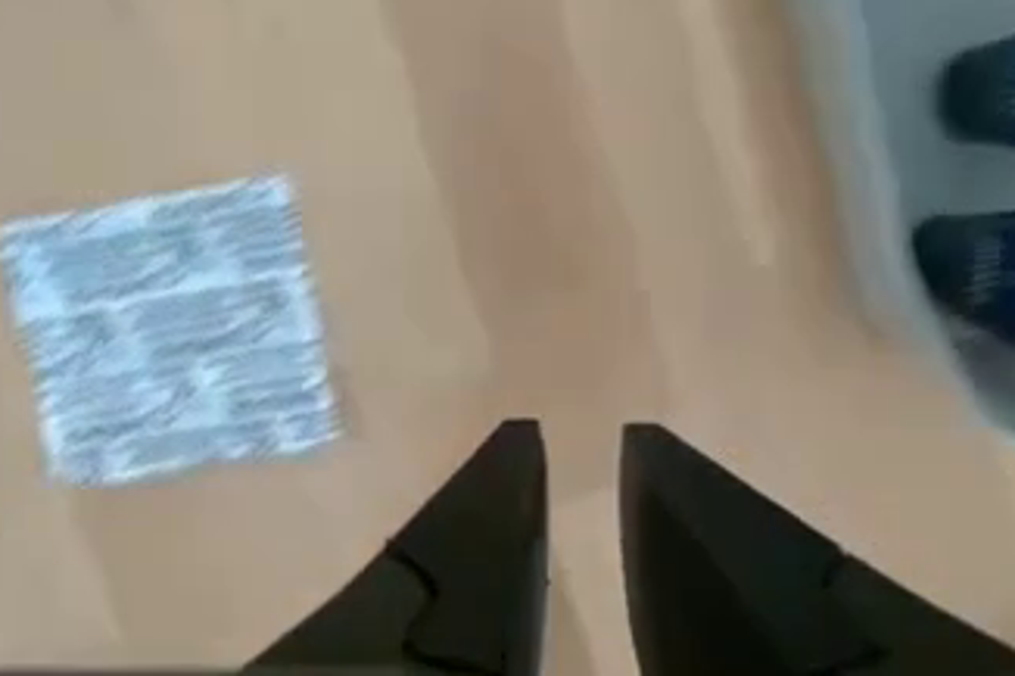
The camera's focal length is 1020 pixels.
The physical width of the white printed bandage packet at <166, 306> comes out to eighty-nine millimetres.
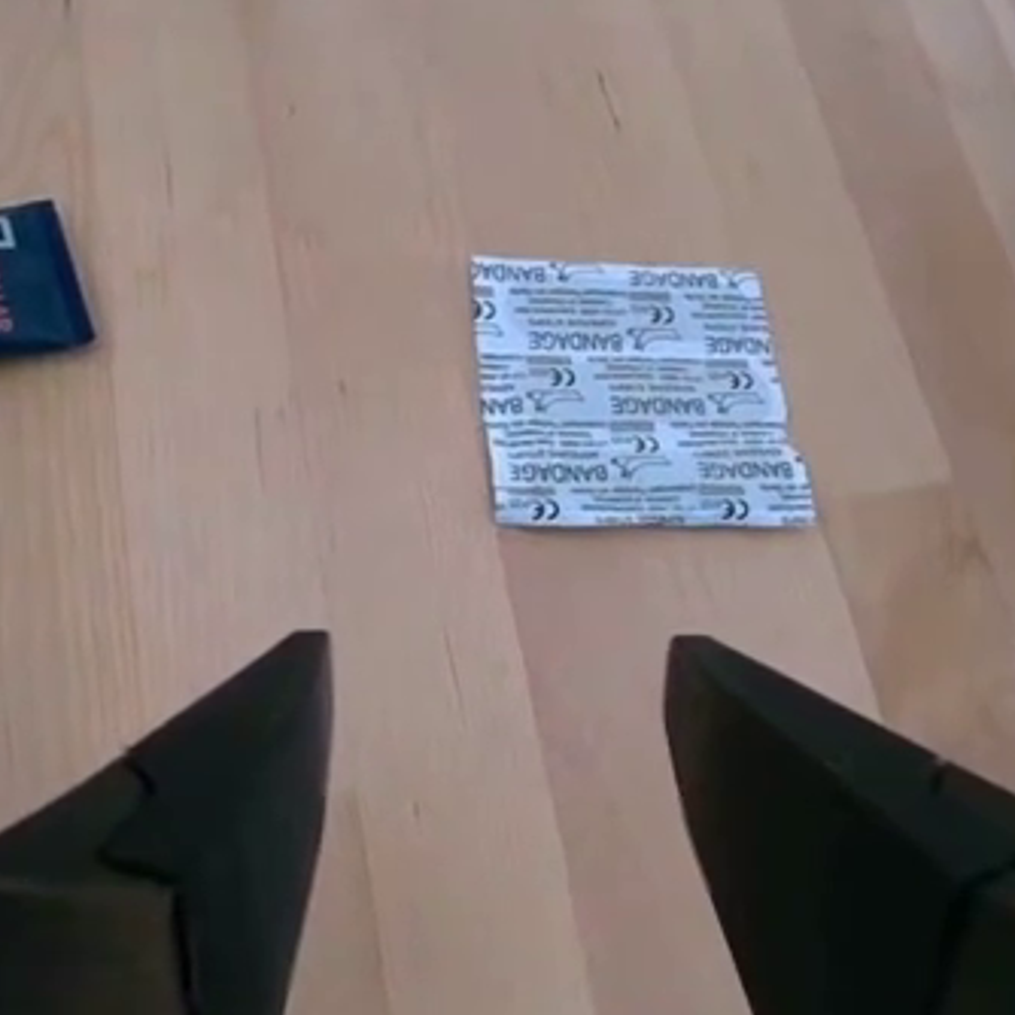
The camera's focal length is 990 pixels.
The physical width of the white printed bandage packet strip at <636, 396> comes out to ninety millimetres.
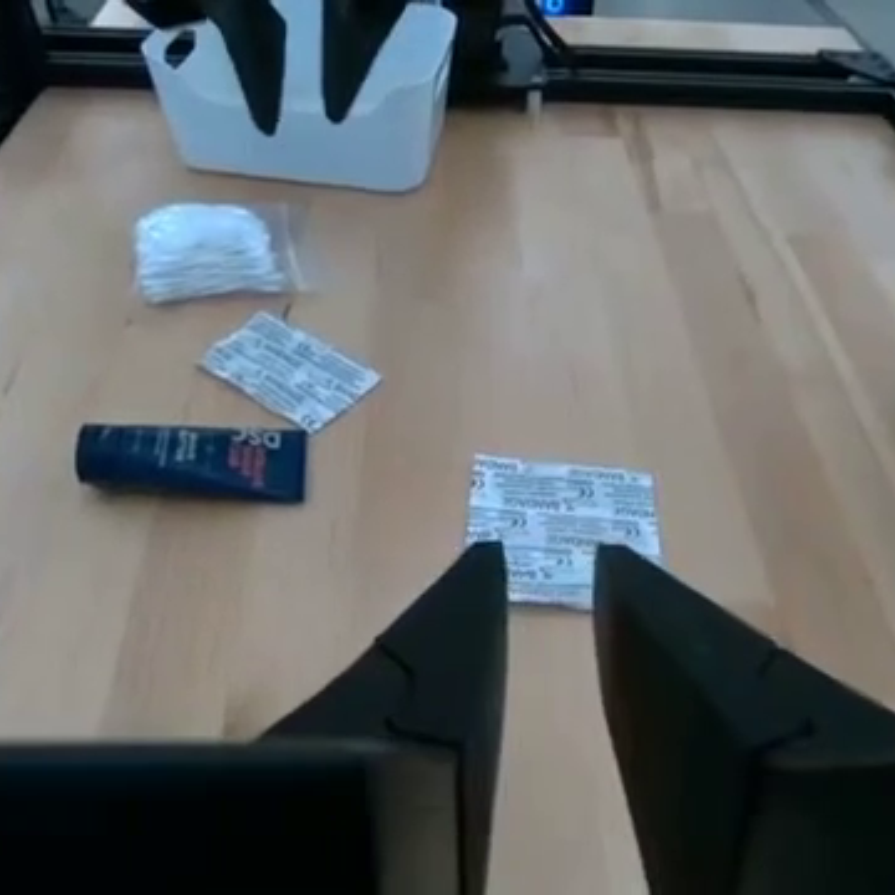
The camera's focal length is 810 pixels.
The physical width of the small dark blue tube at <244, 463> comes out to thirty-one millimetres.
